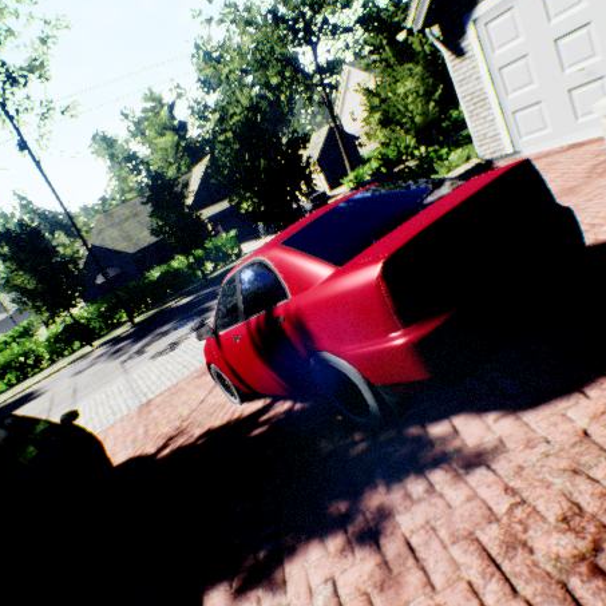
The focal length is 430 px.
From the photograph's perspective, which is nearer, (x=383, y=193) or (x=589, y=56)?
(x=383, y=193)

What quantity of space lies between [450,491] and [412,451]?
0.45 meters

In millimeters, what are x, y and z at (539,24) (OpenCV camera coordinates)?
(4325, -5156, 8447)

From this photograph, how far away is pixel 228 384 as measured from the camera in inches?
227

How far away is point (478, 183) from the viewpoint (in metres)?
2.90

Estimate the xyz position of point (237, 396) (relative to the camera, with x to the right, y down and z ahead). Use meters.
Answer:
(-0.89, 1.23, 5.57)

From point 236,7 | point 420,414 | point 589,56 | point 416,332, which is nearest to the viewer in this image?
point 416,332

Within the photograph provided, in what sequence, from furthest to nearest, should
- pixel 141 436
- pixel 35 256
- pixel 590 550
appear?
pixel 35 256
pixel 141 436
pixel 590 550

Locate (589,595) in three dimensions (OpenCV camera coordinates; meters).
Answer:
(0.94, 0.97, 1.50)

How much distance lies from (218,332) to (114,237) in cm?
3413

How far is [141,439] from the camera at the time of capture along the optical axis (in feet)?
22.9

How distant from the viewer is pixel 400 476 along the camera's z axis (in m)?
2.52

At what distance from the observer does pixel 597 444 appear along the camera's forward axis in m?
2.03

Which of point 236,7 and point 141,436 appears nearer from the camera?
point 141,436

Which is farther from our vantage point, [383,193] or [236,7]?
[236,7]

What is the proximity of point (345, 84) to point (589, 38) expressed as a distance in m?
55.1

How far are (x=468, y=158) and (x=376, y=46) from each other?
9.68 meters

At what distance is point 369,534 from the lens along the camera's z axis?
2251 millimetres

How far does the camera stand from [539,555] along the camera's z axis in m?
1.71

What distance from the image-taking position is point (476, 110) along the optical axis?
33.2 ft

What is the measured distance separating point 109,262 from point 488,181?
110 feet

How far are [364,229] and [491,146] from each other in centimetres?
878

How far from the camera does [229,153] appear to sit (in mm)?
15211
